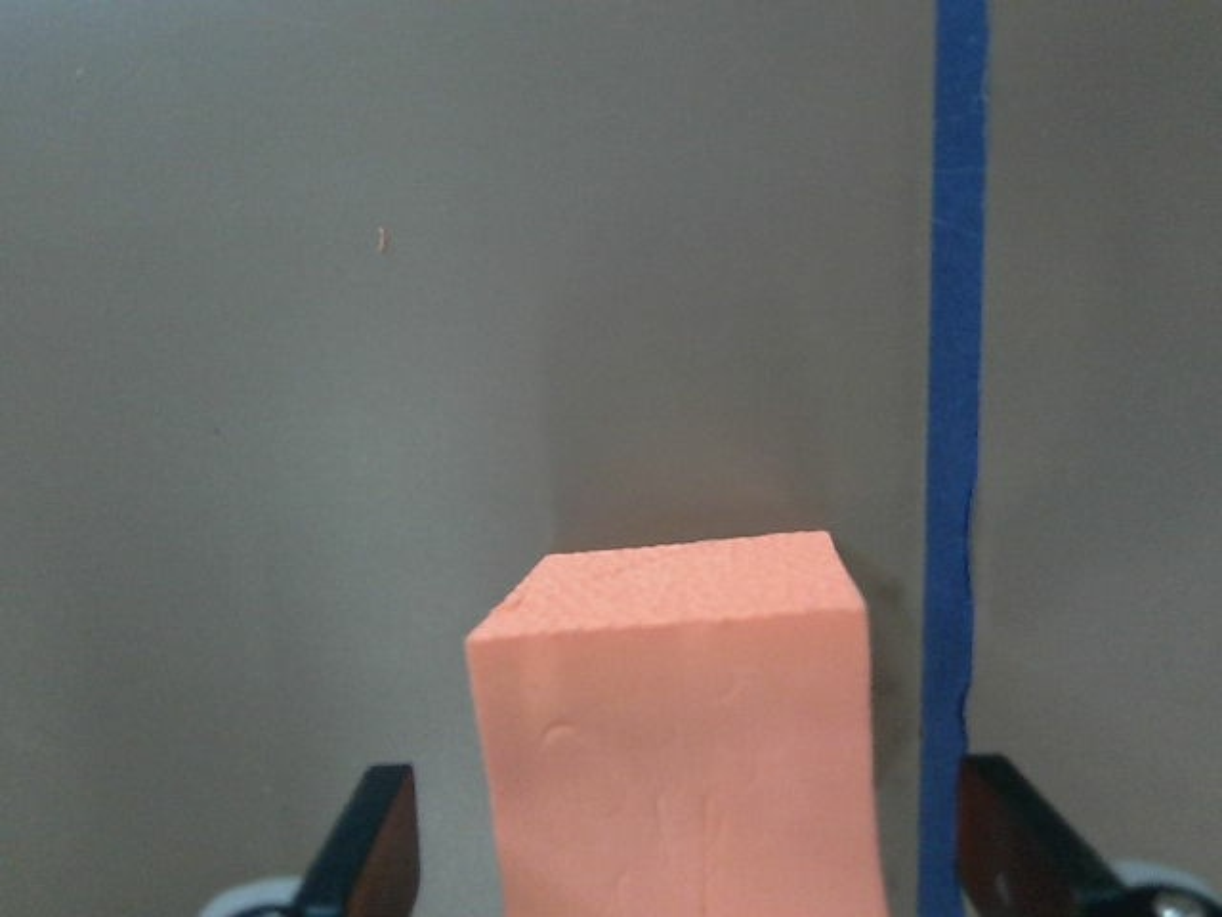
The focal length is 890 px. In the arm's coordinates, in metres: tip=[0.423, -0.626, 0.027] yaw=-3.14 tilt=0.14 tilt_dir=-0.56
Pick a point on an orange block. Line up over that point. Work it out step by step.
Orange block: pixel (673, 692)
Spot straight below the gripper: (681, 780)
Offset right in the picture ≈ 0.002 m
Offset up in the picture ≈ 0.027 m
Picture right, in the arm's axes = (cos(yaw), sin(yaw)) = (cos(-3.14), sin(-3.14)) = (-1.000, -0.002)
Picture up, in the arm's axes = (-sin(yaw), cos(yaw)) = (0.002, -1.000)
Move = offset right * picture right + offset up * picture up = 0.002 * (-1.000, -0.002) + 0.027 * (0.002, -1.000) = (-0.002, -0.027) m
Target = tip + move = (0.423, -0.626) + (-0.002, -0.027) = (0.421, -0.653) m
Length of the move = sqrt((-0.002)^2 + (-0.027)^2) = 0.027 m
Lined up before moving (within 0.02 m)? 0.027 >= 0.02, so no
